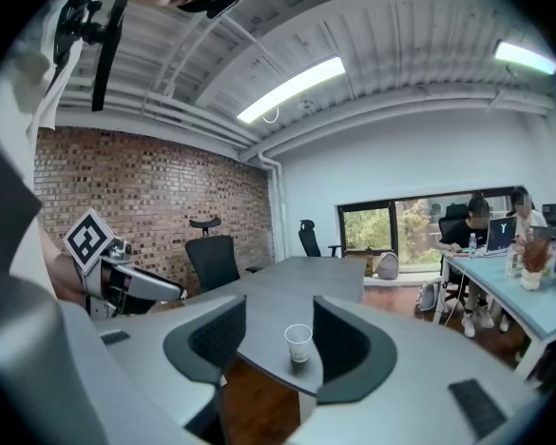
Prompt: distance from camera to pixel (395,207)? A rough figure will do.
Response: 1.9 m

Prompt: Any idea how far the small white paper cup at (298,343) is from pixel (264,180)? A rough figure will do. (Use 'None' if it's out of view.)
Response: 2.9 m

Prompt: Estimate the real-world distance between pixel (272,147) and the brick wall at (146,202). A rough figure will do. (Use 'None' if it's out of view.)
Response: 2.0 m

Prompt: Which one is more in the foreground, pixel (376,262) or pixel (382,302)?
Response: pixel (382,302)

